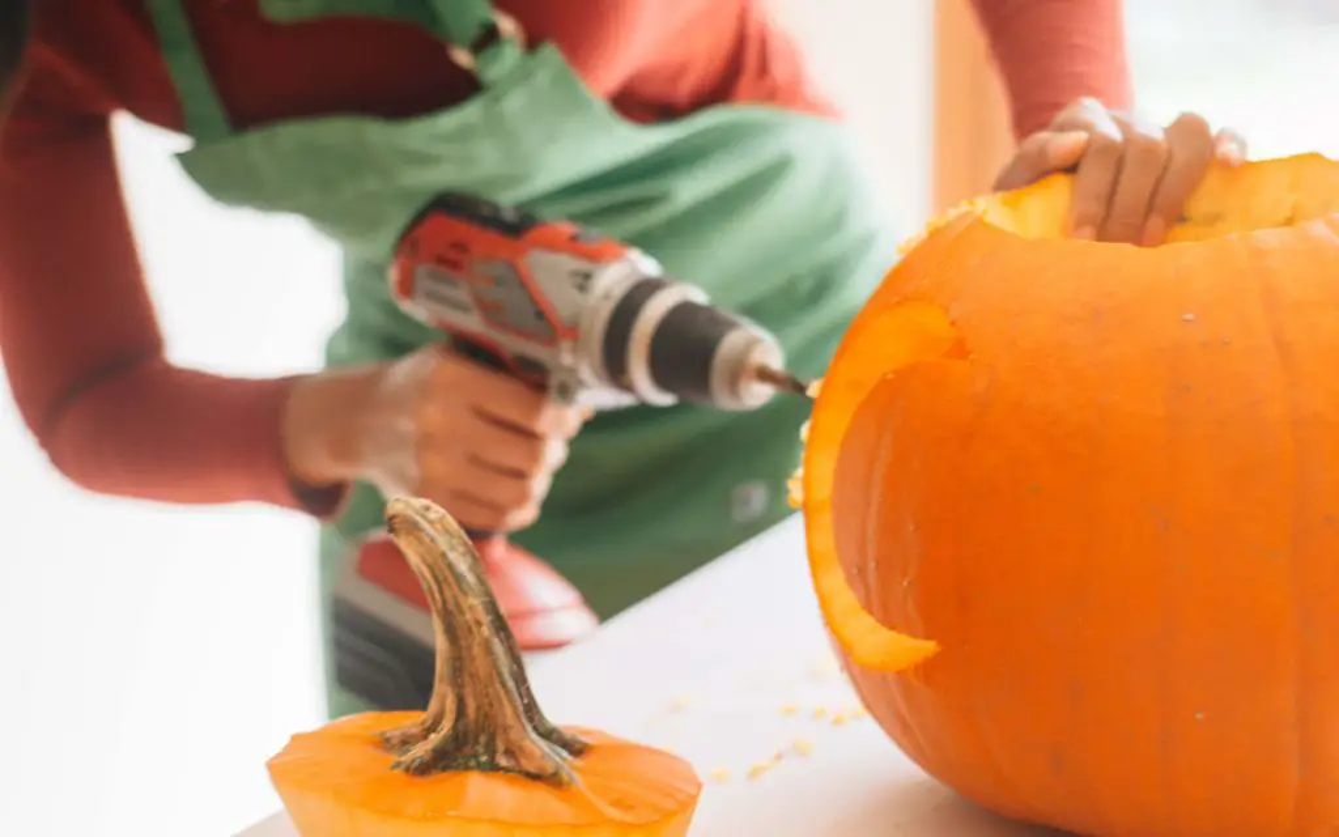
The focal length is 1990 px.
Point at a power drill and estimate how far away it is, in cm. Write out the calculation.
Pixel: (552, 347)
Opposite edges: (339, 676), (632, 246)
Apparent span = √((632 - 339)² + (676 - 246)²) = 520 px
True span ≈ 21.0 cm
Depth = focal length · true span / apparent span = 1990 · 21.0 / 520 = 80.4 cm
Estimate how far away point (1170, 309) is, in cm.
51.4
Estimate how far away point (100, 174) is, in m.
0.863
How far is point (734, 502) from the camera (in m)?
0.925
